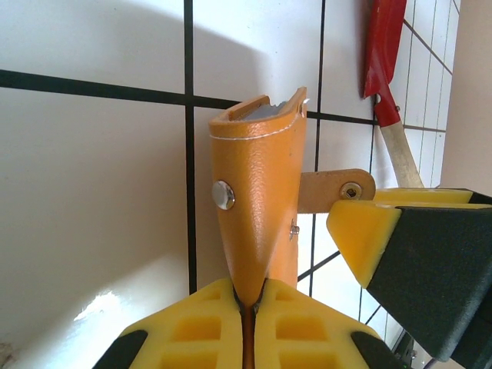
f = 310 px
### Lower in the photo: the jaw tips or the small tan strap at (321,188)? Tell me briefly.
The jaw tips are lower in the photo.

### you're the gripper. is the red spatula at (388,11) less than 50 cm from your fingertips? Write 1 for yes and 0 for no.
1

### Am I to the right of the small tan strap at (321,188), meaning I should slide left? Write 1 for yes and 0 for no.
0

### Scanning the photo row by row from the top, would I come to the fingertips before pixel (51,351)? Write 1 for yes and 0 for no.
1.

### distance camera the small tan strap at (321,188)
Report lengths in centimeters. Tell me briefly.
In camera coordinates, the small tan strap at (321,188) has a depth of 14.3 cm.

